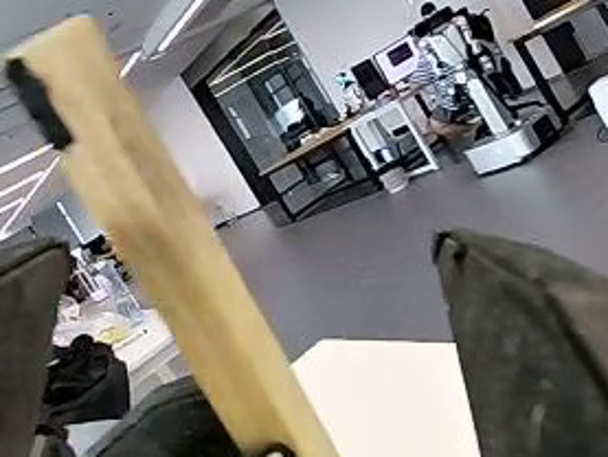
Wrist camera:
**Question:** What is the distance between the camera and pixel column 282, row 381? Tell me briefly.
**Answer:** Looking through the camera, pixel column 282, row 381 is about 13.4 centimetres away.

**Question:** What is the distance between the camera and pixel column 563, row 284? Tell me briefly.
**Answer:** Looking through the camera, pixel column 563, row 284 is about 7.3 centimetres away.

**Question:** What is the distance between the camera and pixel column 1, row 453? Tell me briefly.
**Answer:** Looking through the camera, pixel column 1, row 453 is about 7.7 centimetres away.

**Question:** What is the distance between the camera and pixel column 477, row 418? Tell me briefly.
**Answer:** Looking through the camera, pixel column 477, row 418 is about 9.2 centimetres away.

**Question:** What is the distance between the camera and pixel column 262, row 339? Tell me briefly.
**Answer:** Looking through the camera, pixel column 262, row 339 is about 13.3 centimetres away.

